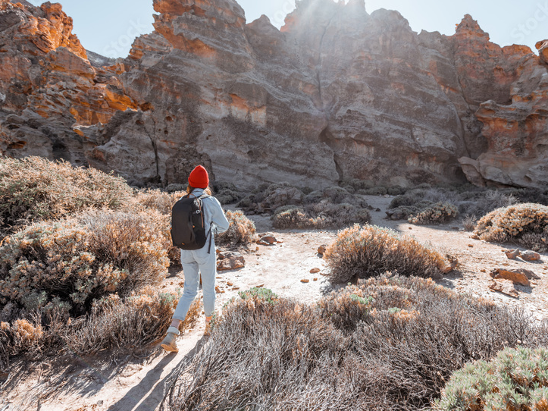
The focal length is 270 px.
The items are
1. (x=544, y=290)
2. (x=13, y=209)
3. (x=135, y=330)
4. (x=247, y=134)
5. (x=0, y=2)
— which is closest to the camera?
(x=135, y=330)

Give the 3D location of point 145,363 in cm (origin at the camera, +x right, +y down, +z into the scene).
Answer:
(-117, 146, 278)

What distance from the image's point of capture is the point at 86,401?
2.35m

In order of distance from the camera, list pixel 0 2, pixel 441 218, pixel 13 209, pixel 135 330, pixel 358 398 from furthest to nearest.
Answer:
pixel 0 2 → pixel 441 218 → pixel 13 209 → pixel 135 330 → pixel 358 398

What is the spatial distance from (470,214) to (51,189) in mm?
12338

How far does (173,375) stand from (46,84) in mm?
26298

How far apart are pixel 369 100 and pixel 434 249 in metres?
18.4

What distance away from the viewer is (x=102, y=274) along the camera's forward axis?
3.61 m

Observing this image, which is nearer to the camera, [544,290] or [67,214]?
[544,290]

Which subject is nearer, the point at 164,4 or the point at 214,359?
the point at 214,359

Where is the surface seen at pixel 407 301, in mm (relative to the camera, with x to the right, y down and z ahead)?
(1553, 1089, 3046)

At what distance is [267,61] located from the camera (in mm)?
20674

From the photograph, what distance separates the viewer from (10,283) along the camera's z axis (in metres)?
3.35

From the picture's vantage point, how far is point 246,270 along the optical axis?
5.42 m

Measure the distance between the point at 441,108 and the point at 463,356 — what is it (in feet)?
77.4

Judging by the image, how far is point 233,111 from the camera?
1800 centimetres

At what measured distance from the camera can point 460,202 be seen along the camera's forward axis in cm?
1200

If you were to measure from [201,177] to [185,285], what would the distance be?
1.21 metres

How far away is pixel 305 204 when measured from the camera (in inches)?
498

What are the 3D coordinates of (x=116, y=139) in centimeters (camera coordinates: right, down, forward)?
(-933, -411, 1731)

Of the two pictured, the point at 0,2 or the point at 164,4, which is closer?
the point at 164,4

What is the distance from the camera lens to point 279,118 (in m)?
18.8

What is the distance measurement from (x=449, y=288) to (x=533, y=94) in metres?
20.9
